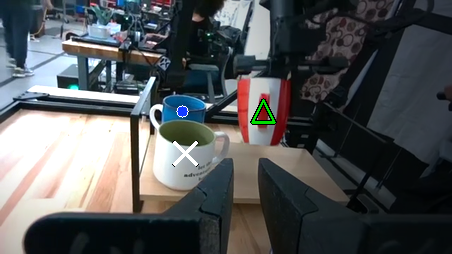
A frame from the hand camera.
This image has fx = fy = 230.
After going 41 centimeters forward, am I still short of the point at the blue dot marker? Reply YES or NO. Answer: NO
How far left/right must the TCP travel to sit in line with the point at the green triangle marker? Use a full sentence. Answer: The side offset from the fingertips to the point at the green triangle marker works out to 4.4 centimeters right.
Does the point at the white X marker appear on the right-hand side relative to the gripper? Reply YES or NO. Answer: NO
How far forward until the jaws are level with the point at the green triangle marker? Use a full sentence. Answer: Only counting the approach direction, the point at the green triangle marker is forward of the fingertip plane by 24.1 centimeters.
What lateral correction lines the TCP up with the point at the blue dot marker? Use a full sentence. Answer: Seen from the wrist camera, the point at the blue dot marker is offset from the fingertips by 9.5 centimeters left.
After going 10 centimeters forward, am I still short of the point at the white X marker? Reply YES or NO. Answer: YES
